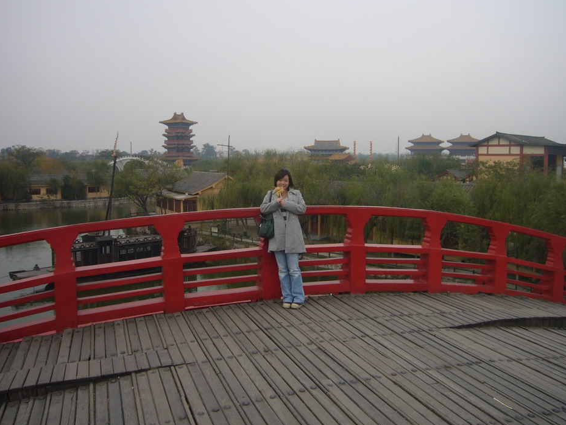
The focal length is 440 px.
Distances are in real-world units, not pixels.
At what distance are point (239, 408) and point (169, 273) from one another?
1.75 m

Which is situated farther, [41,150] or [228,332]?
[41,150]

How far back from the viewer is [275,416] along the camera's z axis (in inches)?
93.4

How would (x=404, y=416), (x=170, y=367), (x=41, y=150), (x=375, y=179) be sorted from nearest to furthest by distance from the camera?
(x=404, y=416), (x=170, y=367), (x=375, y=179), (x=41, y=150)

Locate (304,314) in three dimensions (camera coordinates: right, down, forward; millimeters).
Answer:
(194, 929, 4014)

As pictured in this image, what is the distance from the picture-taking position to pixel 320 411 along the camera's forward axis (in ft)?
7.94

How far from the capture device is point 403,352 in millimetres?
3269

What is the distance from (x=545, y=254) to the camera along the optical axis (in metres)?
16.9

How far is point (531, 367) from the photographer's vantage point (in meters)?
3.18

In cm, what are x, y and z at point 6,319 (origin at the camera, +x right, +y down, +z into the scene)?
(-203, 79, 328)

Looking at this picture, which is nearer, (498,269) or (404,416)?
(404,416)

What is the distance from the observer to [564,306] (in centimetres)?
563

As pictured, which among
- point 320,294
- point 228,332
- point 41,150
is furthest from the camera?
point 41,150

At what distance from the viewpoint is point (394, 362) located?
309 centimetres

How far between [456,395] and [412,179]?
28.9 meters

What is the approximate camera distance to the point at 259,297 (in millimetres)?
4407

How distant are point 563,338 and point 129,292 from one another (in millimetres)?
3899

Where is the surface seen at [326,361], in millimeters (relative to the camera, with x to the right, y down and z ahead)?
(304, 1029, 3060)

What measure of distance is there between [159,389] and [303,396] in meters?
0.84

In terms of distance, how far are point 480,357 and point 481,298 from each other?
79.7 inches

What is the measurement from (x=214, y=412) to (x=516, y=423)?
1.63m

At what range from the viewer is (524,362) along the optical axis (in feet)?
10.7

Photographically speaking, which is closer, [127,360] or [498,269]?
[127,360]
